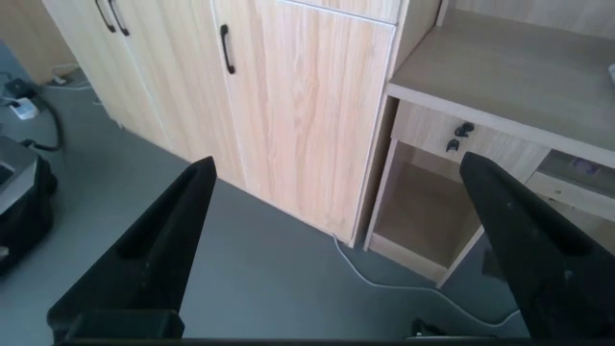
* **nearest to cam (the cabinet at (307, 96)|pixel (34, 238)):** The cabinet at (307, 96)
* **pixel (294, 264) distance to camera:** 105.5 cm
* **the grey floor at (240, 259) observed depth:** 106.7 cm
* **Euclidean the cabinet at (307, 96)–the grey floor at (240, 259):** 61.9 cm
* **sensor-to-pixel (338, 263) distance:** 105.4 cm
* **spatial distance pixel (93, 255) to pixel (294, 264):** 69.5 cm
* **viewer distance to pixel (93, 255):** 108.4 cm
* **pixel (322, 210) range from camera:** 98.6 cm
